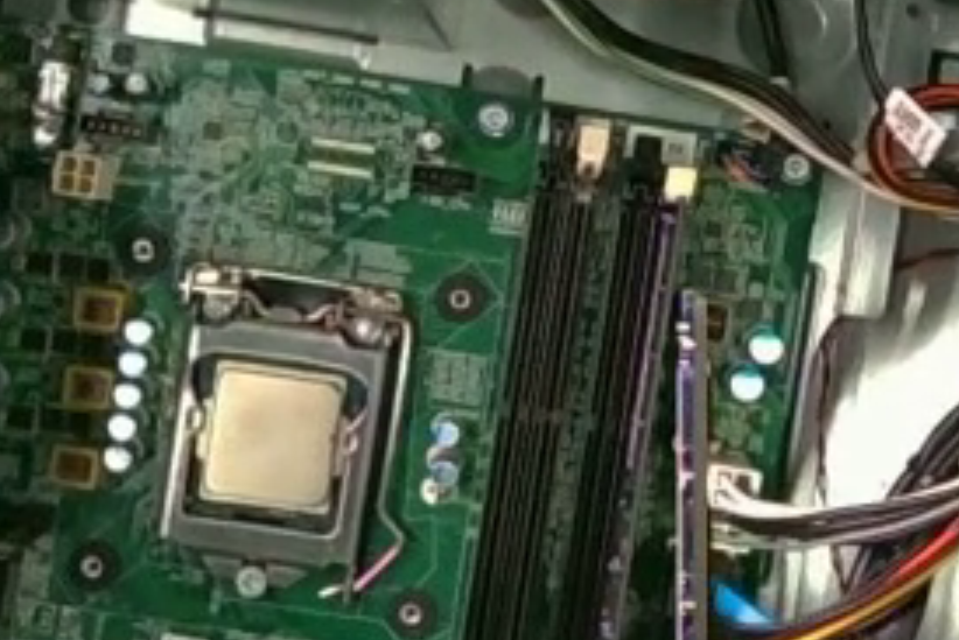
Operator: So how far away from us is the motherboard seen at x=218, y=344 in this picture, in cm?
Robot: ~32.1 cm
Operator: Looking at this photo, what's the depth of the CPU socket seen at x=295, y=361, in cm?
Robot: ~32.3 cm
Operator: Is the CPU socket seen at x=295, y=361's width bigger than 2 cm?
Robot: yep
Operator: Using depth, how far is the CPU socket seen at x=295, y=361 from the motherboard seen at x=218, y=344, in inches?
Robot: ~0.7 in
